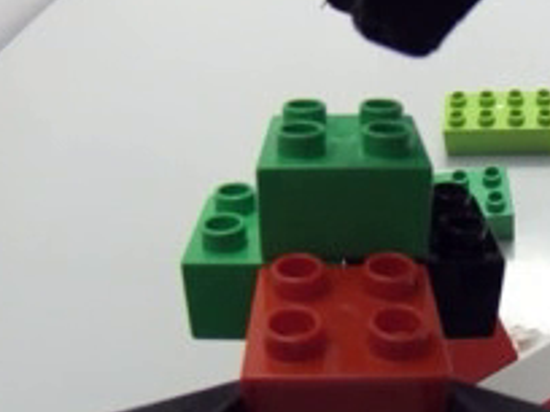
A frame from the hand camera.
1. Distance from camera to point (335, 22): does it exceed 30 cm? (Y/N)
Y
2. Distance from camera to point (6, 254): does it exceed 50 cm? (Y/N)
N
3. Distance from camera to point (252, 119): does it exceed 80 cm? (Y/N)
N
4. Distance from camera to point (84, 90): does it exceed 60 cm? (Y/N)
N
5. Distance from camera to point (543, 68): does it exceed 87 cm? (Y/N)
N
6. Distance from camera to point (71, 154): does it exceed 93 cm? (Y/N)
N
